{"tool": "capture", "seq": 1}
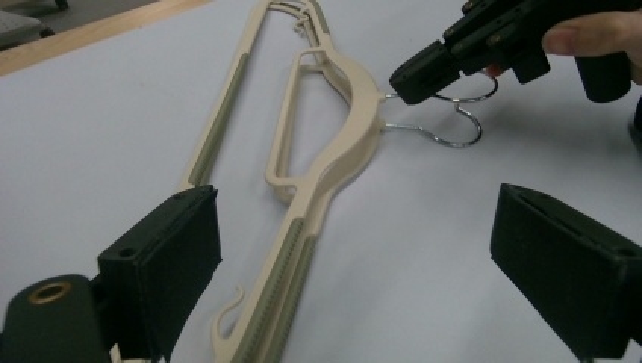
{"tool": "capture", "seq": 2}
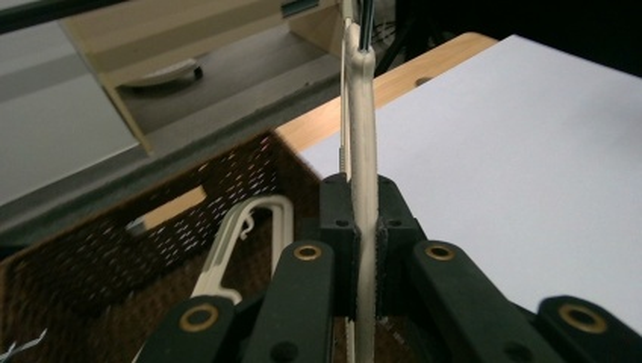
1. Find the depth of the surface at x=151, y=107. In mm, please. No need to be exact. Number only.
1682
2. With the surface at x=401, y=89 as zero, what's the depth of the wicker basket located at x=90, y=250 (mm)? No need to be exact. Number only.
-321
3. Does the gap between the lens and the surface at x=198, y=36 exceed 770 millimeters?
Yes
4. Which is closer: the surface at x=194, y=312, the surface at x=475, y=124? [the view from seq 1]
surface at x=194, y=312
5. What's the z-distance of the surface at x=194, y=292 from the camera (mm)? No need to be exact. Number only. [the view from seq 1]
83
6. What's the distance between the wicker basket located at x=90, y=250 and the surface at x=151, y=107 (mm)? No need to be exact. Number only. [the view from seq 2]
1592
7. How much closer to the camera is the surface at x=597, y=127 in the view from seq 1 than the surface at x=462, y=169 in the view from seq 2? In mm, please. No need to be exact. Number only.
197
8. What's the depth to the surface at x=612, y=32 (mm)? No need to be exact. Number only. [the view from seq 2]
893
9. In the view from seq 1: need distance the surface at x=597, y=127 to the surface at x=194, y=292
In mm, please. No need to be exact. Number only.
315
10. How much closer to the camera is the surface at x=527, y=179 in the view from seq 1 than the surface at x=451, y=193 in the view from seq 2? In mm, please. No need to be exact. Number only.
203
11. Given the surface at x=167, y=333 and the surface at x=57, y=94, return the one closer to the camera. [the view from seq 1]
surface at x=167, y=333
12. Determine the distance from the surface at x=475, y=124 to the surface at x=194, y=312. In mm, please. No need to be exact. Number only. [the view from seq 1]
236
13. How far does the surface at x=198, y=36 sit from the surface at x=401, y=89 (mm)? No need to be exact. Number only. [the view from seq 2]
1047
